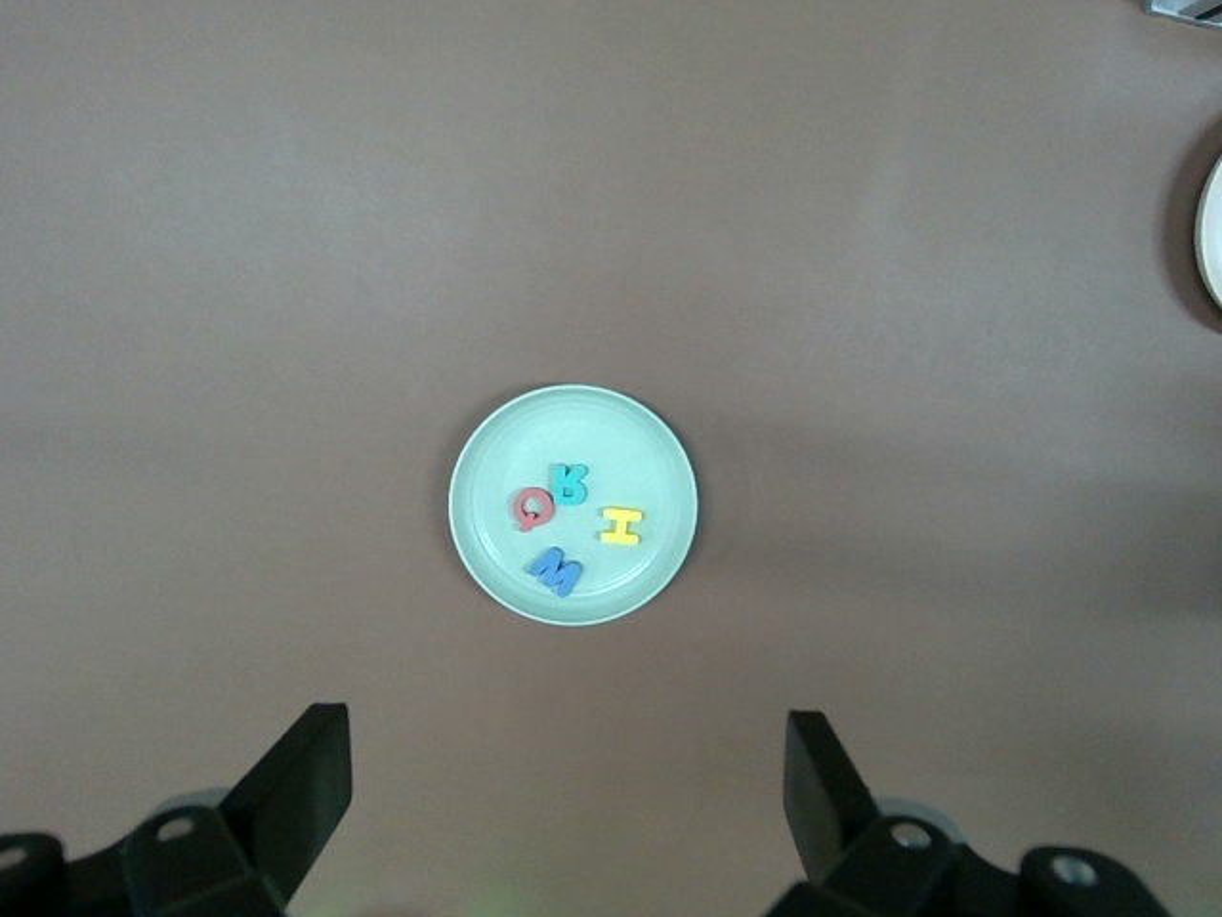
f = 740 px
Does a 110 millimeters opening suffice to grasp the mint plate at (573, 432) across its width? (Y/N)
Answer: N.
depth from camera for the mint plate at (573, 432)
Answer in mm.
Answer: Roughly 608 millimeters.
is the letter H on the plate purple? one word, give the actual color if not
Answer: Yellow
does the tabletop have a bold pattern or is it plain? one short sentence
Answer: It's plain, with no bold pattern.
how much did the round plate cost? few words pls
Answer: Can't tell from the photo
